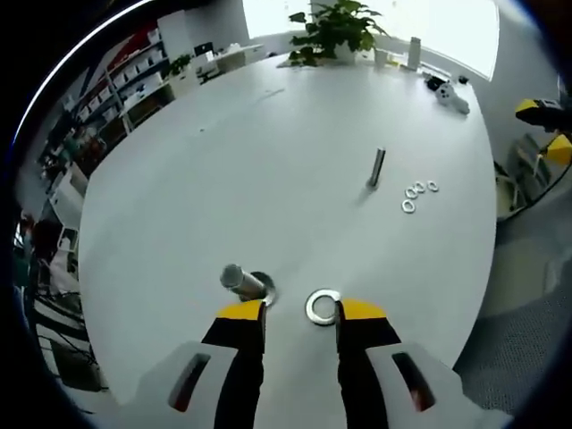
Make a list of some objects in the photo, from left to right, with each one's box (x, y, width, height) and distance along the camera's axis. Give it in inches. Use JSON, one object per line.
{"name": "silver metal ring", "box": [263, 282, 14, 25], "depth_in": 6.4}
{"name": "silver metal ring", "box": [305, 289, 36, 37], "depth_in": 6.6}
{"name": "thin metal rod", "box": [368, 148, 18, 40], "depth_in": 8.6}
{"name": "silver metal ring", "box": [401, 199, 15, 15], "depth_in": 8.3}
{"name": "silver metal ring", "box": [405, 187, 13, 12], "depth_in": 8.7}

